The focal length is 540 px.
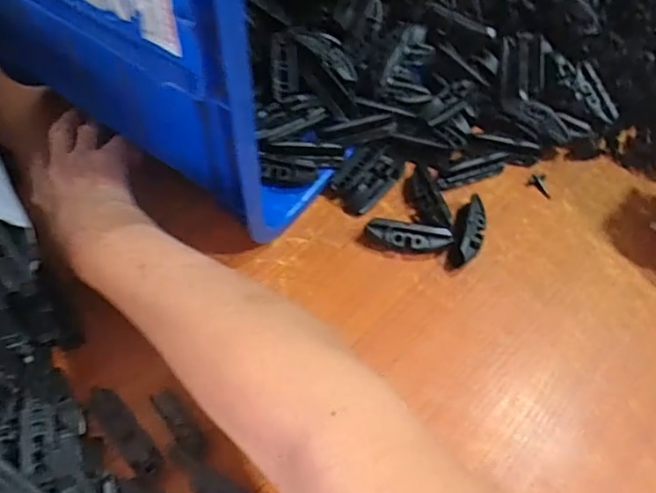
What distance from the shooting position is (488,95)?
0.525m

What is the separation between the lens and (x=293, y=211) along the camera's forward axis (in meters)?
0.437

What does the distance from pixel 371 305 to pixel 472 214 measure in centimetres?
11.6

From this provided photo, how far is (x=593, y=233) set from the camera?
0.460m

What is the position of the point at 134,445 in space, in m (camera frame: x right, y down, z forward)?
(-0.124, 0.127, 0.345)

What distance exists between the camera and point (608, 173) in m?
0.499

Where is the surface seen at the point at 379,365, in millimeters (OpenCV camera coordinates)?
(37, 86, 387)

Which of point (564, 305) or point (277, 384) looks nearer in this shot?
point (277, 384)

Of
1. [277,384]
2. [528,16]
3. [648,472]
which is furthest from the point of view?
[528,16]

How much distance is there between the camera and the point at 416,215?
46.4cm

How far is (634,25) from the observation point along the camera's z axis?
1.794 ft

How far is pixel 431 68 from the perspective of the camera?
1.739ft

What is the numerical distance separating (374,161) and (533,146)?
14.7 centimetres

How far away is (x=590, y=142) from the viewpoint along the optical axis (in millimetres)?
508

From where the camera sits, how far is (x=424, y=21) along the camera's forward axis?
52.5 centimetres

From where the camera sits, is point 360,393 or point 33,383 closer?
point 360,393

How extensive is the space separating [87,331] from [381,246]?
23.4cm

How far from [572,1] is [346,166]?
0.283 m

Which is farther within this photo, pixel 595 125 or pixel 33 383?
pixel 595 125

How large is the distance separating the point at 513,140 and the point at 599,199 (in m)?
0.091

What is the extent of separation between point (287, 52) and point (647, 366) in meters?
0.389

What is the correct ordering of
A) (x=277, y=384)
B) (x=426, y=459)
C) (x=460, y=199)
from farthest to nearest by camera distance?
(x=460, y=199)
(x=277, y=384)
(x=426, y=459)

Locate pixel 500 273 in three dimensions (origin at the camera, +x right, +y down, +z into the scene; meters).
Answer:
(0.142, 0.022, 0.441)
